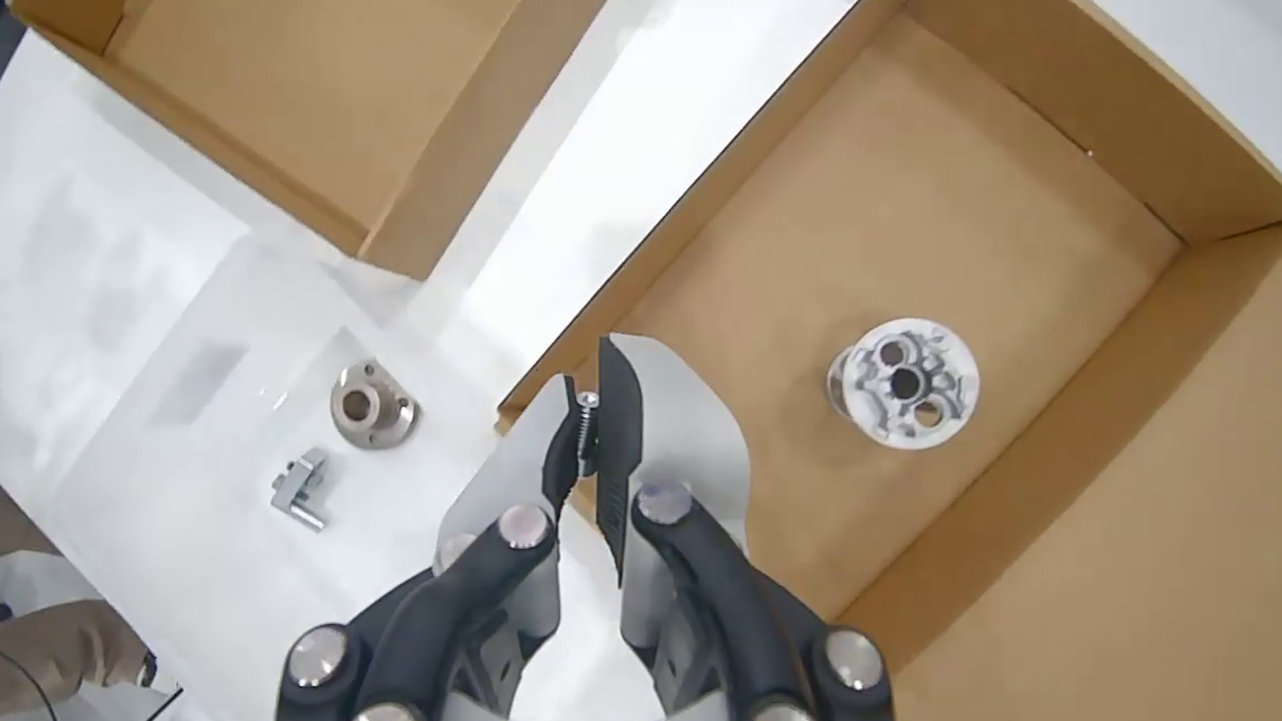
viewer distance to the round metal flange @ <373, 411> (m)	0.321
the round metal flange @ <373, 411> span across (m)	0.057
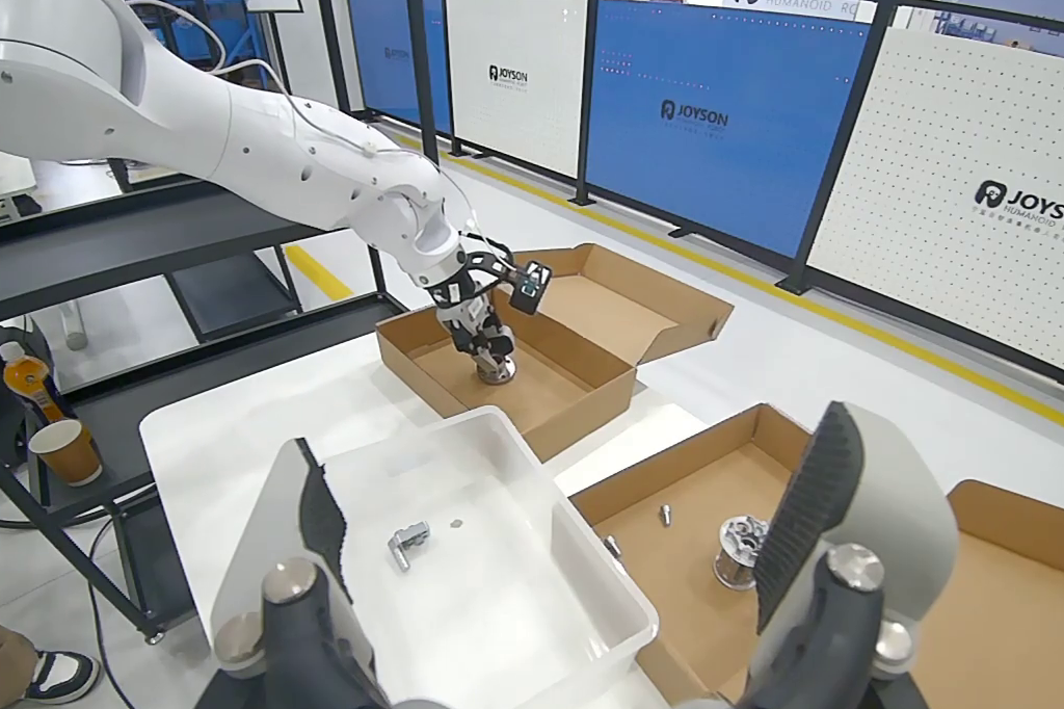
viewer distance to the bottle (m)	0.721
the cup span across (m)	0.070
